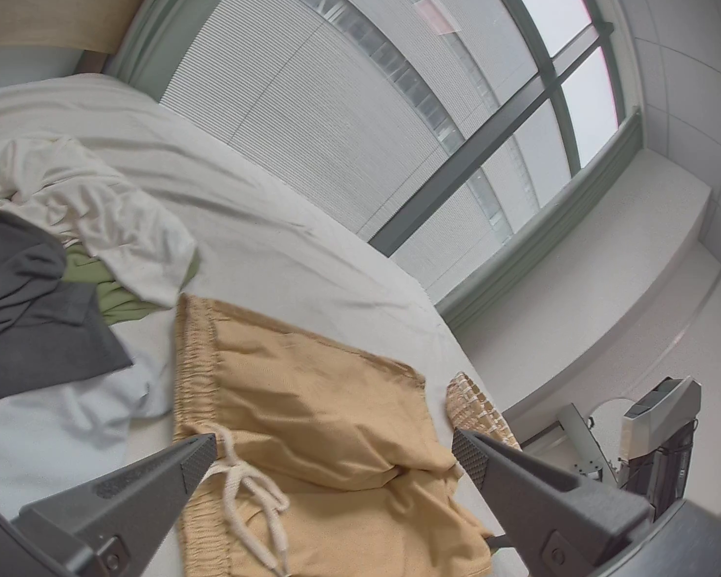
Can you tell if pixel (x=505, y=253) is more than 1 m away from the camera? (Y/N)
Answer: Y.
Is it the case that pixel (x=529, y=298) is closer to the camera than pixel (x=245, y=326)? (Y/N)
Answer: N.
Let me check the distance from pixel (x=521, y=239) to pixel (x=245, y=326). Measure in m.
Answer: 1.95 m.
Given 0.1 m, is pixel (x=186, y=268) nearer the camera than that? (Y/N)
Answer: N.
